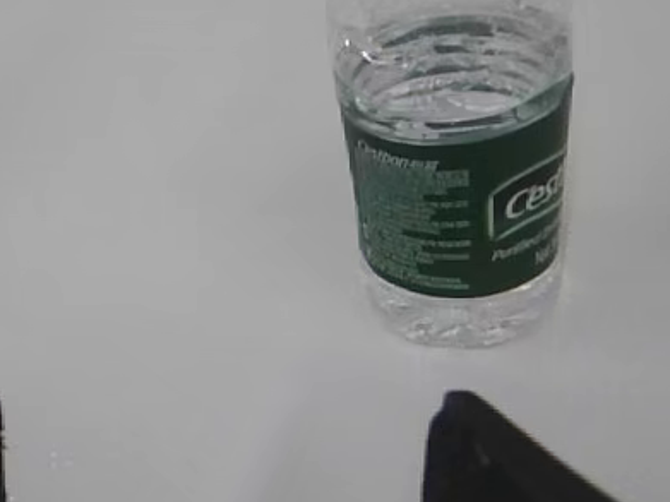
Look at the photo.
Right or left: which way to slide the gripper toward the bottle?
Right for the bottle.
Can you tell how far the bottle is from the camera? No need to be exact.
204 mm or so.
